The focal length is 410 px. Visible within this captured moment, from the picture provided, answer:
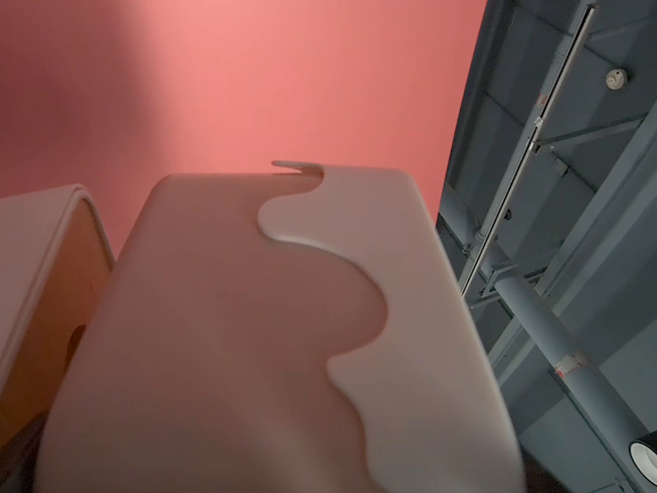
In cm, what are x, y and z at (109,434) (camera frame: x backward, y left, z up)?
(-6.7, 3.7, -2.9)

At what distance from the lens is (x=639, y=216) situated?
2.219 metres

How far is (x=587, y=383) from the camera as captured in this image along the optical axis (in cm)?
225.2

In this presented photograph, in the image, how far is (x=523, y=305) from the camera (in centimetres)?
252.9

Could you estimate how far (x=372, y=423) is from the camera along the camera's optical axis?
0.075 meters

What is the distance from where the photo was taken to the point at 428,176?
0.646 meters

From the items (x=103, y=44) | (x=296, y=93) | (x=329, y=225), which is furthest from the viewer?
(x=296, y=93)

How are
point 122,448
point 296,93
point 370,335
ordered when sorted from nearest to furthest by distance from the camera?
point 122,448 → point 370,335 → point 296,93

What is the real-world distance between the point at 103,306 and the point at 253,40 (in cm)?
36.2

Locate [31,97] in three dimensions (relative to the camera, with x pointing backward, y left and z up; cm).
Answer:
(-32.3, 26.7, 12.5)

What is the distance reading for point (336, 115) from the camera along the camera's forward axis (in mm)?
493

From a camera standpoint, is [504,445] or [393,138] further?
[393,138]

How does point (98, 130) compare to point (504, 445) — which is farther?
point (98, 130)

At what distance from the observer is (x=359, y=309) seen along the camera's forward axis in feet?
0.301

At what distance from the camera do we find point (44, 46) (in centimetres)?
30.2

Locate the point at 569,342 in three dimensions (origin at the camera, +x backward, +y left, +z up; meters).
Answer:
(-2.371, -1.160, -0.423)

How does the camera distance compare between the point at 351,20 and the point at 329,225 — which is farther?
the point at 351,20

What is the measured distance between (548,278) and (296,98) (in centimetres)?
266.8

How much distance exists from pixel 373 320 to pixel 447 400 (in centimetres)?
1.9

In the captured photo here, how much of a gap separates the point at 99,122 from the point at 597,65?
305.5 centimetres

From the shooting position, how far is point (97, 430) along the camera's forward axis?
6.8cm

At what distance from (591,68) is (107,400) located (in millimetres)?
3244

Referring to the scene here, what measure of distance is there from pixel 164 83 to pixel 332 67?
0.599ft
